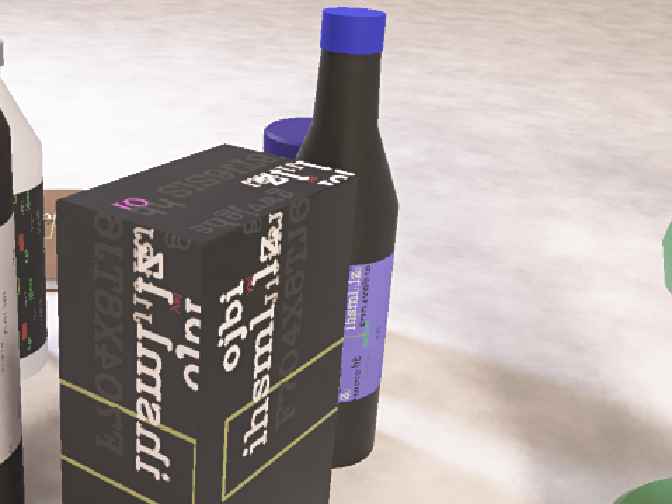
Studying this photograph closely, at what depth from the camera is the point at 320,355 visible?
0.40 m

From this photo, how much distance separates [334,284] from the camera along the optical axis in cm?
39.5

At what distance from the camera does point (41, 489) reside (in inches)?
18.69

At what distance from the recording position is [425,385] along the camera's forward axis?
0.61 metres

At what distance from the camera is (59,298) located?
1.145 feet

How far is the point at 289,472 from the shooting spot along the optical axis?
40.3 cm

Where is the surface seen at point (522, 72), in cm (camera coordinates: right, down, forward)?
(29.3, -28.4, 157.7)

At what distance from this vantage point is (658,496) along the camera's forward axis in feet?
1.51

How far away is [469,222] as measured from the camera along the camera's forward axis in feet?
2.93

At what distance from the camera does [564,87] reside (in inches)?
58.40
